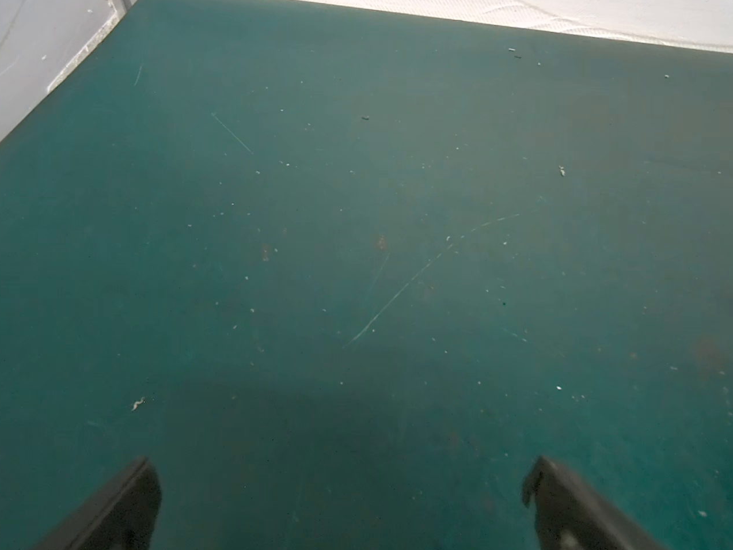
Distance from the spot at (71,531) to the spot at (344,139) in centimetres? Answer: Roughly 22.1cm.
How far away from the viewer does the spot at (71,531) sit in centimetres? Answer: 6.8cm from the camera.
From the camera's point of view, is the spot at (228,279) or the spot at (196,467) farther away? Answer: The spot at (228,279) is deeper.
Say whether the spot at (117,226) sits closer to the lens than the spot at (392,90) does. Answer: yep
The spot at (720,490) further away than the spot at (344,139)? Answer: nope
